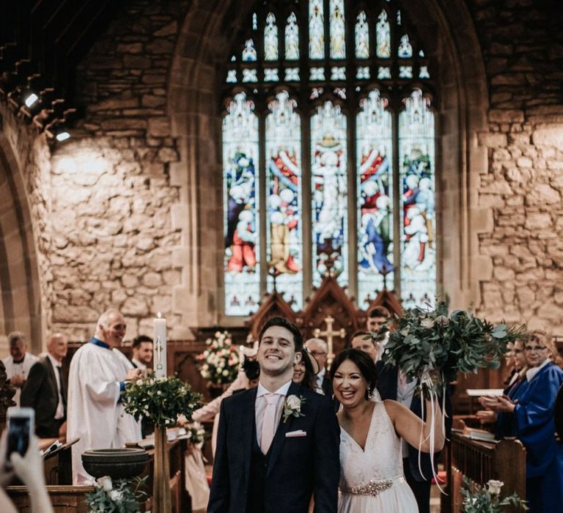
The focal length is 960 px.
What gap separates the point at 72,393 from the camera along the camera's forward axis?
6.55m

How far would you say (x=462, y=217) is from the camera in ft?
37.0

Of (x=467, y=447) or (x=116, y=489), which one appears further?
(x=467, y=447)

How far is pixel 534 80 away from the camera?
1136 centimetres

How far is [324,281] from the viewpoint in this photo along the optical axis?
11039 millimetres

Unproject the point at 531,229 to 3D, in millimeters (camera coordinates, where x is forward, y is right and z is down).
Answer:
(11180, 2906, -311)

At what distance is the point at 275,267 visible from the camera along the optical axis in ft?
38.6

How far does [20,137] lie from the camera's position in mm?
9961

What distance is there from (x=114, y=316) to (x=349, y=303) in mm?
4861

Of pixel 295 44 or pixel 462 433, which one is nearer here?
pixel 462 433

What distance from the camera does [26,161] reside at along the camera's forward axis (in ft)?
33.4

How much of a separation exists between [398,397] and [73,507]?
1802mm

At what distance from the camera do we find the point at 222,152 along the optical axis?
11961 millimetres

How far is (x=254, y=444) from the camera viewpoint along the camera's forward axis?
11.8ft

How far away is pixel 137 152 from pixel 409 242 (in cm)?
348

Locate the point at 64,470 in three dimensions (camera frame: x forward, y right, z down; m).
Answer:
(5.38, -1.21, 1.20)

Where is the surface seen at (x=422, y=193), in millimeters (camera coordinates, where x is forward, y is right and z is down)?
(11883, 1746, -785)

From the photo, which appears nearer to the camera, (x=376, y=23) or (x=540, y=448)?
(x=540, y=448)

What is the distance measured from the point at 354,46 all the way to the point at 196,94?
84.2 inches

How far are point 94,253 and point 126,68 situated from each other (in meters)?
2.26

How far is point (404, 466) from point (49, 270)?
713 cm

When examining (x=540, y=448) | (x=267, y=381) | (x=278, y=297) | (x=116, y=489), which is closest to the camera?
(x=267, y=381)

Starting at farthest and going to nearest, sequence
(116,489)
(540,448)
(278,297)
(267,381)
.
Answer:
1. (278,297)
2. (540,448)
3. (116,489)
4. (267,381)
